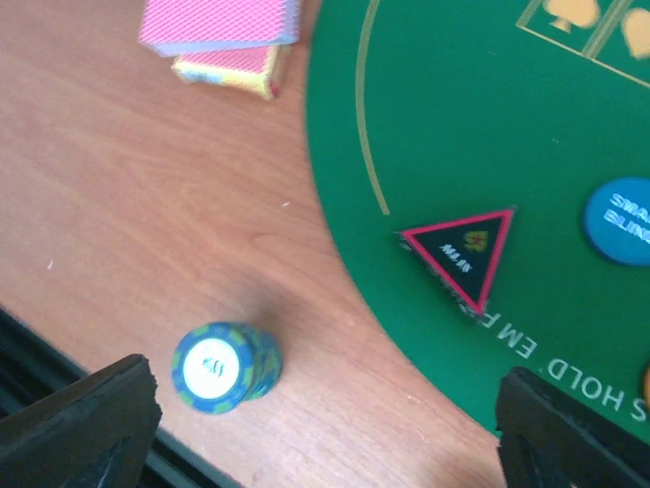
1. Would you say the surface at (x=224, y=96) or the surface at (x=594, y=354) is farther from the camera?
the surface at (x=224, y=96)
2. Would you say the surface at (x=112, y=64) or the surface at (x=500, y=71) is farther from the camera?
the surface at (x=112, y=64)
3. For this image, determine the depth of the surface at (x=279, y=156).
10.0 in
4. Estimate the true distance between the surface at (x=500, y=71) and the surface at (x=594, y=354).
6.7 in
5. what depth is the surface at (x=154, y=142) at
10.5 in
